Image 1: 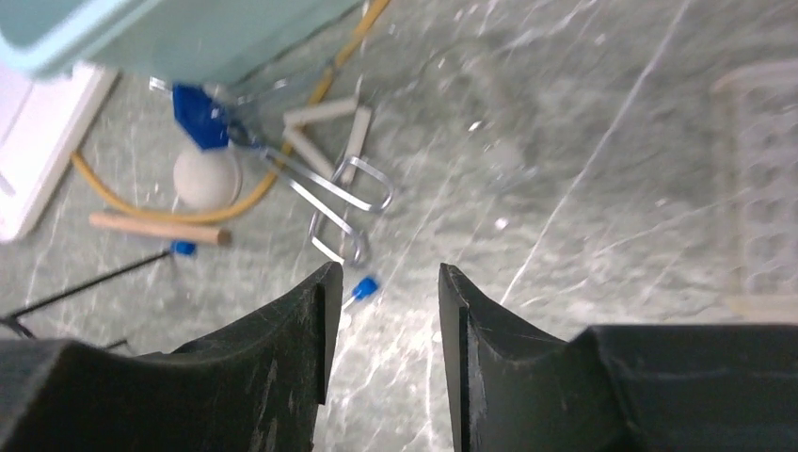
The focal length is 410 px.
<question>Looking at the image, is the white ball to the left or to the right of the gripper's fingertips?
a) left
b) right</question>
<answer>a) left</answer>
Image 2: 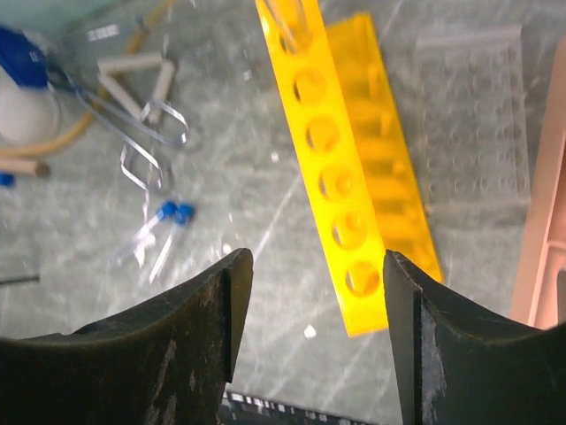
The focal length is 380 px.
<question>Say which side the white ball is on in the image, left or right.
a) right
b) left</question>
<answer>b) left</answer>
